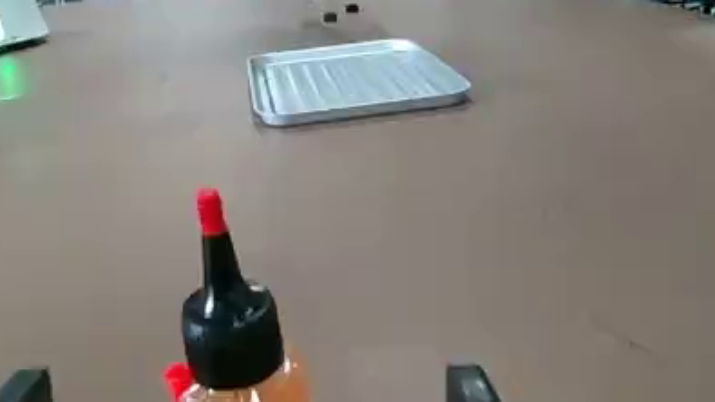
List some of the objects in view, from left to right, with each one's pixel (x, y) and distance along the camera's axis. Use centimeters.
1. small black object: [230, 330], 15.3 cm
2. silver metal tray: [364, 78], 72.7 cm

